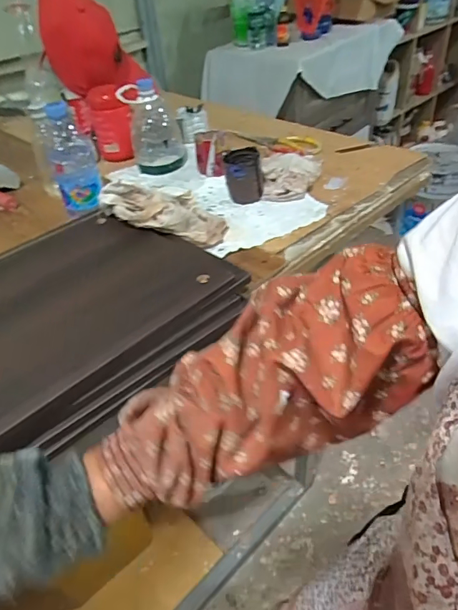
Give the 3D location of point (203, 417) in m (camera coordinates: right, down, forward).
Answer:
(-0.018, 0.076, 0.306)

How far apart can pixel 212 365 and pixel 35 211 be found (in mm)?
668

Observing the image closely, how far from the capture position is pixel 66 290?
0.531 m

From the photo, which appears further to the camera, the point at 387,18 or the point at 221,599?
the point at 387,18

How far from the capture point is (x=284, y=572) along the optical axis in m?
1.148

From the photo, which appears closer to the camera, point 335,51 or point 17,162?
point 17,162

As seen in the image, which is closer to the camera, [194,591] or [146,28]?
[194,591]

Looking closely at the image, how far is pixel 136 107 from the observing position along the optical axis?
0.879m

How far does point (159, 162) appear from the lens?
94.5 cm

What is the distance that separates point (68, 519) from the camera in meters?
0.288

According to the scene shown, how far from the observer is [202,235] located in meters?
0.692

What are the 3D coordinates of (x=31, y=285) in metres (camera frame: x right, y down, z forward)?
(-0.239, -0.024, 0.546)

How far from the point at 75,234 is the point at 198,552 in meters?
0.894

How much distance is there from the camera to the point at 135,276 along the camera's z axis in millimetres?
540

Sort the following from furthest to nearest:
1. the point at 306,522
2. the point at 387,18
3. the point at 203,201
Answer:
1. the point at 387,18
2. the point at 306,522
3. the point at 203,201

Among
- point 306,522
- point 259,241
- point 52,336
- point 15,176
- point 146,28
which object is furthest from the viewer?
point 146,28

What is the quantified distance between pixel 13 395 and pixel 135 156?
0.649 m

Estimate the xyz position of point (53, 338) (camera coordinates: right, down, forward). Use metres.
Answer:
(-0.183, 0.035, 0.470)

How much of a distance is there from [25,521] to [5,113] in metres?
1.256

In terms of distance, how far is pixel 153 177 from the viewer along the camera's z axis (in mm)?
913

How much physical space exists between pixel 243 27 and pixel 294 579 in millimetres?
1728

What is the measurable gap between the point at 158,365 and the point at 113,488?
0.203 m

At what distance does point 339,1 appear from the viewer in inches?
75.61
